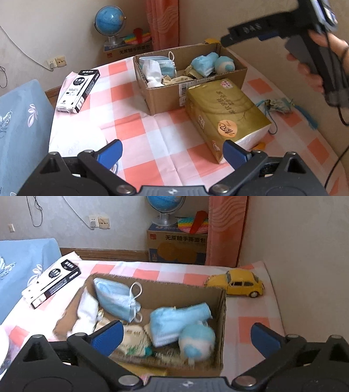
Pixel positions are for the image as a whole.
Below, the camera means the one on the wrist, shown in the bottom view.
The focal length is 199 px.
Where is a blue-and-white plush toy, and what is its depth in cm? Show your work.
Position in the image: (197, 342)
Edges: (179, 346), (215, 339)
Size in the image = sqrt((215 - 179)^2 + (346 - 339)^2) = 37 px
Physical size: about 4.5 cm
Distance from the camera = focal length * physical size / size in the image = 199 * 4.5 / 37 = 24.2 cm
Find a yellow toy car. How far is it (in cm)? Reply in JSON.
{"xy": [237, 283], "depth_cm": 36.3}
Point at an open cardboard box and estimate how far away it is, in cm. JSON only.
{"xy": [221, 313], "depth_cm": 27.5}
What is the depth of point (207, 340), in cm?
22.7
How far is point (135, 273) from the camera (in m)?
0.428
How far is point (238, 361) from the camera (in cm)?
26.9
